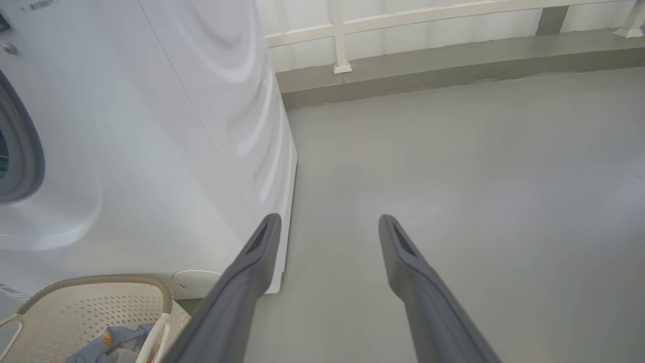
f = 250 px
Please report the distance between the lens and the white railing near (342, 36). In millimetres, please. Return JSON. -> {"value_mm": 960}
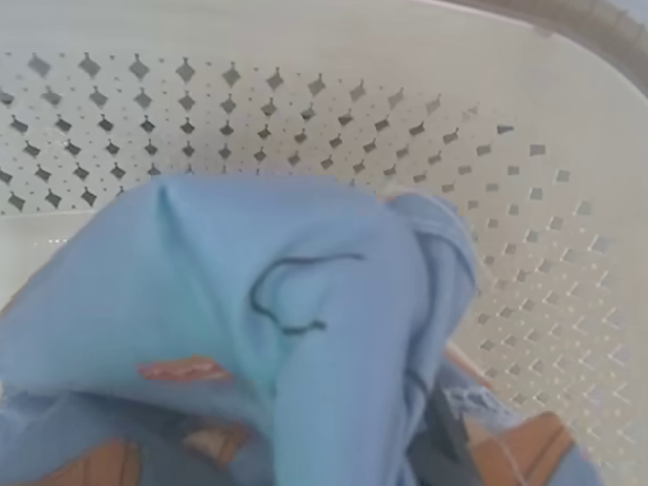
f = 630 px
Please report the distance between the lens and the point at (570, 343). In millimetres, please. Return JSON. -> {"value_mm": 217}
